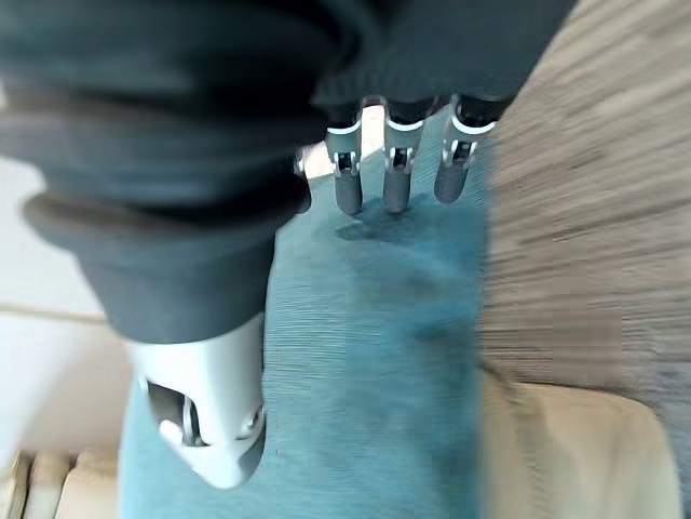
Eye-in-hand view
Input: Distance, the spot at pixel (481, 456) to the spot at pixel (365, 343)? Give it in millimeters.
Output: ~67 millimeters
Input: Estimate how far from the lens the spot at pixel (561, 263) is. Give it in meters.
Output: ~0.61 meters
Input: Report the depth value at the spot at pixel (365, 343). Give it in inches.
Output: ~6 inches
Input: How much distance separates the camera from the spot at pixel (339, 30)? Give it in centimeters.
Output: ~5 centimeters
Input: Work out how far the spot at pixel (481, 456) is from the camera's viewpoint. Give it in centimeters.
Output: ~15 centimeters
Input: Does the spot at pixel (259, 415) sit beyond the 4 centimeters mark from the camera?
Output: yes
